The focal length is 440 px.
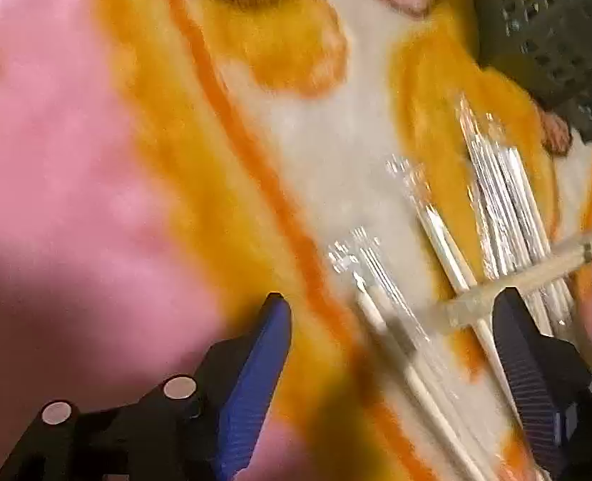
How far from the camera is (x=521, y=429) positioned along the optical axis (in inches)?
6.33

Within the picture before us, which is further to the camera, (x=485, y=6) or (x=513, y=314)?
(x=485, y=6)

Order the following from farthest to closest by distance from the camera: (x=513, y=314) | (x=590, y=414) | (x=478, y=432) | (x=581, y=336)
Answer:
(x=581, y=336)
(x=478, y=432)
(x=513, y=314)
(x=590, y=414)

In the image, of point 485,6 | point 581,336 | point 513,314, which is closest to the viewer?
point 513,314

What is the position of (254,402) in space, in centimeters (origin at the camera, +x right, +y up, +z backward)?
(-1.0, -3.6, -9.3)

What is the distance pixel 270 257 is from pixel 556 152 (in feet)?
0.623

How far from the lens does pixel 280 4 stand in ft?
0.502

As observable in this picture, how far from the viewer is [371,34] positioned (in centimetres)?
17.1

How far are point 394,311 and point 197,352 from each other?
0.068 meters

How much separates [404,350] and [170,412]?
0.091 metres

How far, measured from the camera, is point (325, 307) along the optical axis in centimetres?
13.6

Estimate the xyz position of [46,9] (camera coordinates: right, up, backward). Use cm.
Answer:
(-8.6, 7.0, -11.2)

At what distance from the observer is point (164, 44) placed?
0.130 meters

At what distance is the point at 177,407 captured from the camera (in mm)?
79

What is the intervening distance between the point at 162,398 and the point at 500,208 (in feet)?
0.524

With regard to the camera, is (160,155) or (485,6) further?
(485,6)

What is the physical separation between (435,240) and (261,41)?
98 mm

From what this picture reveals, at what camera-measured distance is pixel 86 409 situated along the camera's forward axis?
0.099 m

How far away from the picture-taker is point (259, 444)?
0.382 feet

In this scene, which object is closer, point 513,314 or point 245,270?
point 513,314

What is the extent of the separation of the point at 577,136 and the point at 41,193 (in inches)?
11.50

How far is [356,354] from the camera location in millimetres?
137

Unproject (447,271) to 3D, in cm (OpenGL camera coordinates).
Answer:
(5.7, -1.2, -15.9)
